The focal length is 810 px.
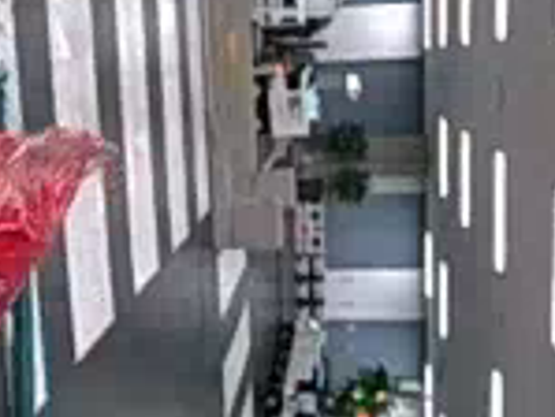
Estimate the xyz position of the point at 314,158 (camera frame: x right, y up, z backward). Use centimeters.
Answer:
(58.0, 84.7, -1383.3)

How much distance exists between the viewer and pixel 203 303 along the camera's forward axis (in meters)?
5.991

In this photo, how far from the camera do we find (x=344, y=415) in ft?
34.599

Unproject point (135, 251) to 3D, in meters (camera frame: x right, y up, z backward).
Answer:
(-0.724, -0.218, -4.043)

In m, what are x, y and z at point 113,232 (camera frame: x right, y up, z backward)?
(-0.757, -0.112, -3.647)

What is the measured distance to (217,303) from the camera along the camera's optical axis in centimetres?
665.8

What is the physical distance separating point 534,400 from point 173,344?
3743mm

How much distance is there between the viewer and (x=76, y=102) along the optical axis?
3.166m

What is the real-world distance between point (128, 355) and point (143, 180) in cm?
93.1

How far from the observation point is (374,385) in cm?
1070.2

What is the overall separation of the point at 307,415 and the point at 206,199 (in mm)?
4423

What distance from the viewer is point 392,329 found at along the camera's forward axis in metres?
13.932

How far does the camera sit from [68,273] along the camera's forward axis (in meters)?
3.061

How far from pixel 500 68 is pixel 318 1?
91.48 inches

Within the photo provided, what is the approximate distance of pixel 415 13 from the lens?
13.194 meters

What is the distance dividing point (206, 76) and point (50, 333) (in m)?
3.739

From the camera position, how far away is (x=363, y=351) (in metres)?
14.065
